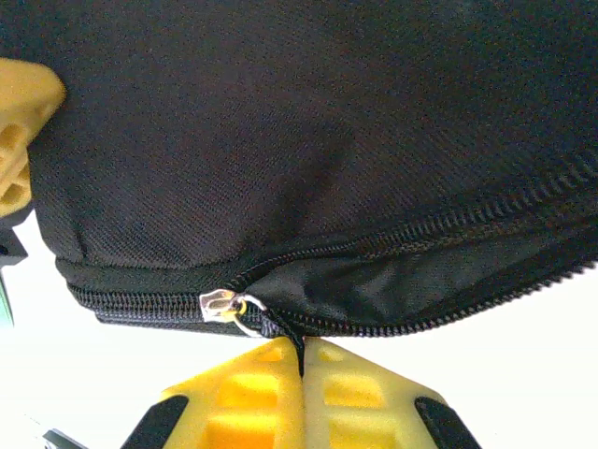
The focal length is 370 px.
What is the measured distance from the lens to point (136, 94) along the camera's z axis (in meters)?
0.146

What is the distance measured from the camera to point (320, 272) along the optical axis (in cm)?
11.5

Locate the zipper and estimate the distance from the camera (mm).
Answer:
(448, 223), 106 mm

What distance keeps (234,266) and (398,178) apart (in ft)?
0.200

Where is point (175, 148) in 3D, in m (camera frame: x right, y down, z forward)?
(-0.046, -0.028, 0.137)

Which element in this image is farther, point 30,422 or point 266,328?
point 30,422

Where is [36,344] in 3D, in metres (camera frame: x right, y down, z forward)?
(-0.265, 0.122, 0.370)

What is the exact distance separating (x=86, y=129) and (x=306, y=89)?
9.7 centimetres

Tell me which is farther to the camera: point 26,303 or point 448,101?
point 26,303

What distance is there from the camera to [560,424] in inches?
5.60

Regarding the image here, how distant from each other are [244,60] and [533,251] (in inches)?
4.42

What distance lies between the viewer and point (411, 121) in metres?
0.109

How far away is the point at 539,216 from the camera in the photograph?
101 mm

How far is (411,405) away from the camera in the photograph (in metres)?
0.061

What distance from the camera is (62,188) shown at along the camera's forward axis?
0.492 feet

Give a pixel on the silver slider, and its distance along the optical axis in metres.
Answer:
(219, 304), 0.119 metres

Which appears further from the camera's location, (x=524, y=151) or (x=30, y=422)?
(x=30, y=422)

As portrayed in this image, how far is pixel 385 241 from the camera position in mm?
115

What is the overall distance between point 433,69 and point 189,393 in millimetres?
104
